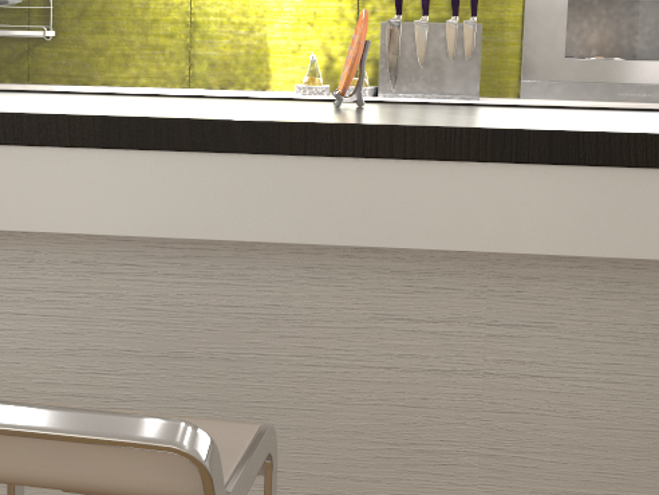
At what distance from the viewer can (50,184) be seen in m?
1.91

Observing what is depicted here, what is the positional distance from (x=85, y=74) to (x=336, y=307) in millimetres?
1858

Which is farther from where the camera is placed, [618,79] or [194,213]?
[618,79]

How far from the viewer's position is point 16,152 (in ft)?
6.25

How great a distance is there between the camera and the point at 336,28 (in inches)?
143

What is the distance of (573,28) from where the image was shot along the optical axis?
11.8 feet

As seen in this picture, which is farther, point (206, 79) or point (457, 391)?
point (206, 79)

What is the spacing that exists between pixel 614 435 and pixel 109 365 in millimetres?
907

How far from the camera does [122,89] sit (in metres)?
3.58

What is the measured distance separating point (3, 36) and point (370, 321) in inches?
81.0

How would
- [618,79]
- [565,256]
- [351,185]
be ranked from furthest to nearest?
[618,79]
[565,256]
[351,185]

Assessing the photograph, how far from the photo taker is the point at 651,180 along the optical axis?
187 centimetres

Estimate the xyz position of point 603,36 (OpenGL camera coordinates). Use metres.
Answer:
(0.82, 0.63, -3.60)

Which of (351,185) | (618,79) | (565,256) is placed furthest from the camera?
(618,79)

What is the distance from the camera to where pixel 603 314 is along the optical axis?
83.6 inches

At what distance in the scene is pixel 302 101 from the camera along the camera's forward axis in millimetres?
2490

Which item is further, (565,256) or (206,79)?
(206,79)

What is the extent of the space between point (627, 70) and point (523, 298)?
5.60 feet

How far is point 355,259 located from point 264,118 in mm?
315

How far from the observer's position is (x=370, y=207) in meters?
1.90

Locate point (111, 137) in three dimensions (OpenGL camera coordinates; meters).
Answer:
(-0.35, 0.18, -1.89)

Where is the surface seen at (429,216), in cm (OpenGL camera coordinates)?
(16, 5, -190)

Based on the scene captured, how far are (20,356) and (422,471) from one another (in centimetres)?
76
